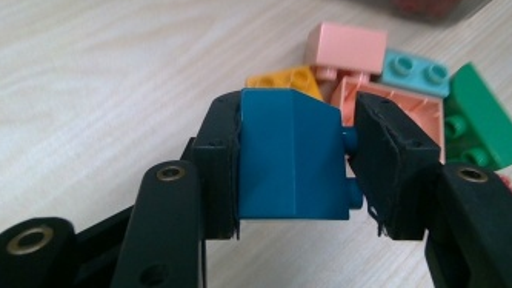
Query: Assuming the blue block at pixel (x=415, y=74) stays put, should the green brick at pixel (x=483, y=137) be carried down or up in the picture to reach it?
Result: Up.
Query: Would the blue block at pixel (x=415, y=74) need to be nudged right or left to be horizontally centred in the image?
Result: Left.
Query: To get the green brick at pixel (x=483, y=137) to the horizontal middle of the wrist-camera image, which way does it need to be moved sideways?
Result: Left.
